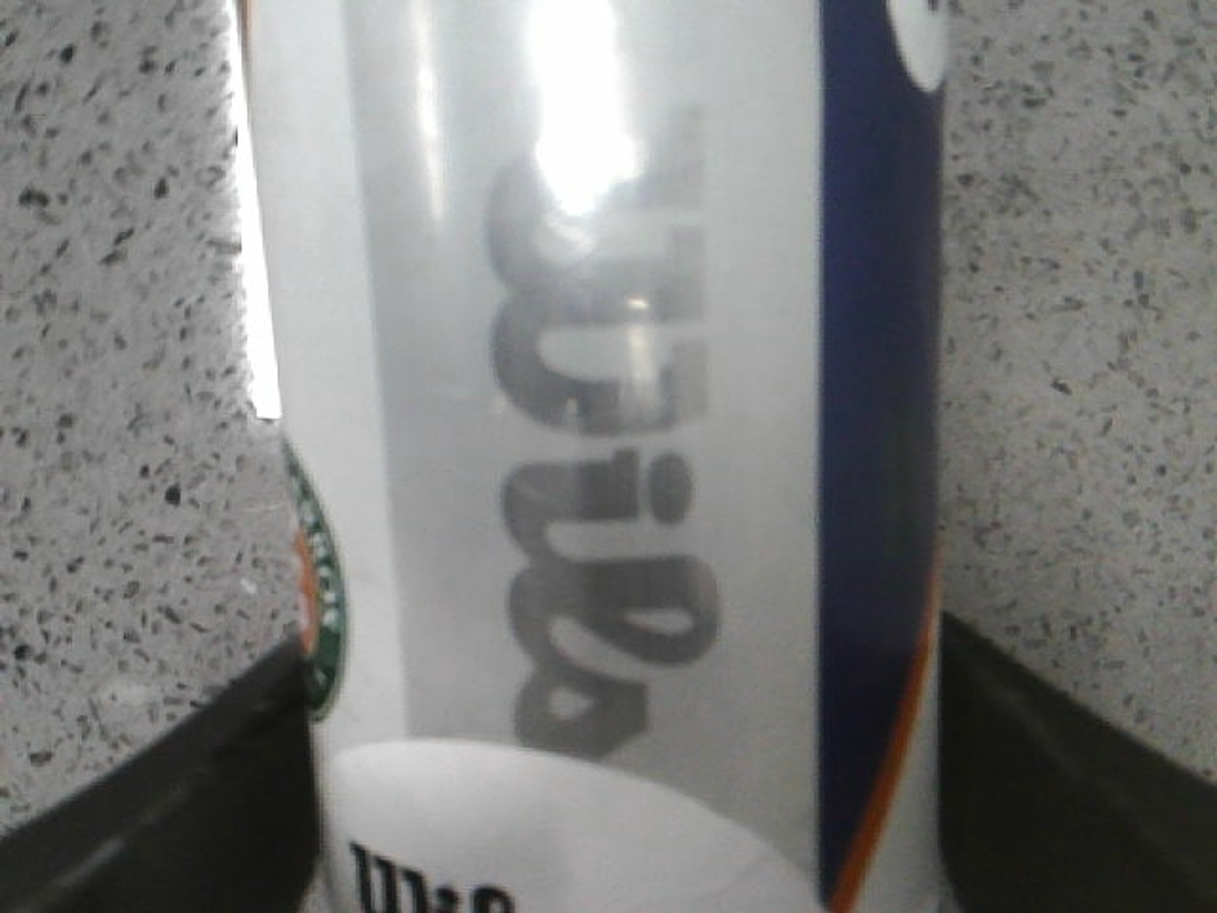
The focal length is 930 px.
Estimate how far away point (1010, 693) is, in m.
0.092
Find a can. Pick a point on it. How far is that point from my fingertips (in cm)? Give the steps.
Where the fingertips would meet: pixel (621, 689), depth ≈ 11.7 cm
Can: pixel (601, 252), depth ≈ 7.3 cm
Ahead = object depth − fingertip depth = 7.3 − 11.7 = -4.4 cm
Right of the fingertips ≈ -0.2 cm
Down from the fingertips ≈ -4.6 cm
Straight-line distance = √(ahead² + right² + down²) = √((-4.4)² + (-0.2)² + (-4.6)²) = 6.4 cm
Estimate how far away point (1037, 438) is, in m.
0.146
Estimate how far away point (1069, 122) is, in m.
0.137
